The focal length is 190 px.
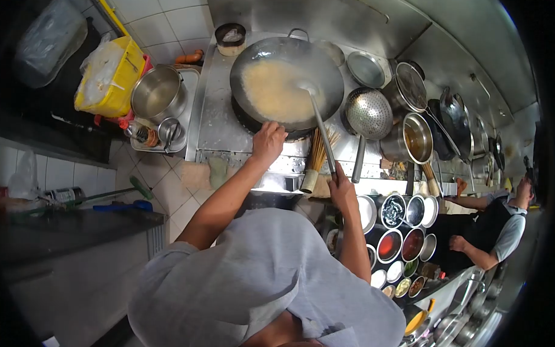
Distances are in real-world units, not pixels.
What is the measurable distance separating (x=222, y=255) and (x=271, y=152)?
1.005ft

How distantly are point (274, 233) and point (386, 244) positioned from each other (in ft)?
2.01

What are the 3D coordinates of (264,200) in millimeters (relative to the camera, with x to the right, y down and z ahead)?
(-95, 202, 1407)

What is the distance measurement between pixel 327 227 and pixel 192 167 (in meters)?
0.87

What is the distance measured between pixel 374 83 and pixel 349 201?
30.51 inches

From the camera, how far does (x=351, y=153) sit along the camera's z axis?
0.81 metres

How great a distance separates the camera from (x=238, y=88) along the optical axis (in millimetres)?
621

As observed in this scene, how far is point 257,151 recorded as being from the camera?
503 millimetres

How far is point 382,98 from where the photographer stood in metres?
0.74

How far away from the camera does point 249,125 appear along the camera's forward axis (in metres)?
0.78

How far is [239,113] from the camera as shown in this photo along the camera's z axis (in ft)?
2.57

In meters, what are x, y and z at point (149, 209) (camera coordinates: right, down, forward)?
(-1.111, 0.330, 1.332)

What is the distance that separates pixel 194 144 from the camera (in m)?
0.75

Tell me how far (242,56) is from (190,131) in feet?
1.28

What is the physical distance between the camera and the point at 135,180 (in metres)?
1.33

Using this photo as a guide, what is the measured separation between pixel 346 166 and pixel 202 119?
2.272 ft

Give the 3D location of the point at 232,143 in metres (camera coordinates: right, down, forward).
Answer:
(-0.191, -0.126, 0.772)

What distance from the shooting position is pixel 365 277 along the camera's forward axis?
0.41 metres
